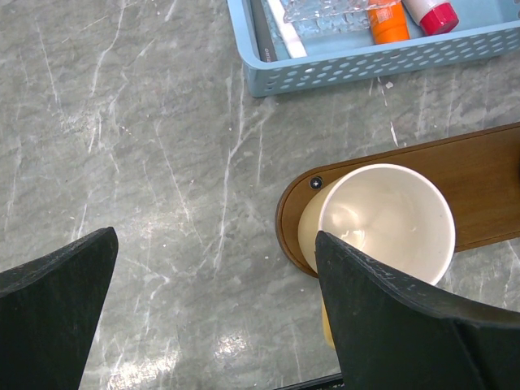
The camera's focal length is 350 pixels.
### What's the distance between the gripper's fingertips and the red cap near (439, 20)? No need to be exact. Reply in plain English.
About 0.32 metres from the red cap near (439, 20).

### how much distance between gripper fingers and the tray near (470, 162)
No need to be exact. Reply in plain English.
approx 0.28 metres

